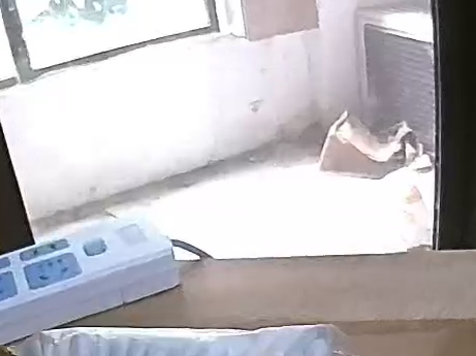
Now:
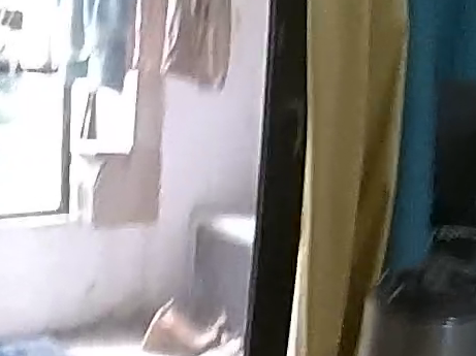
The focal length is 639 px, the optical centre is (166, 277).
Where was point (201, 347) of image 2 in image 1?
[385, 161]
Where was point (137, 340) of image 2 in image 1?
[314, 158]
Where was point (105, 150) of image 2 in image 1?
out of view
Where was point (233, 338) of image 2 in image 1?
[421, 152]
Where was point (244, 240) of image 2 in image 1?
[420, 37]
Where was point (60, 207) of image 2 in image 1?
[208, 24]
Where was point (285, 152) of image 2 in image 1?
out of view
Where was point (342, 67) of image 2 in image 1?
out of view
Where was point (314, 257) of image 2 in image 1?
out of view
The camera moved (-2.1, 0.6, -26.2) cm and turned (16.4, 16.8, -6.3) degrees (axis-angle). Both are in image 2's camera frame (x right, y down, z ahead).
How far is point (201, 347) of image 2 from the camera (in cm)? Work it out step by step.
Match in image 1: (385, 161)
Lens distortion: too large to triangulate
Depth ~ 255.9 cm
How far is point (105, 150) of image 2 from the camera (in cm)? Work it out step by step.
Match in image 1: out of view, so can't triangulate
Depth ~ 266.8 cm
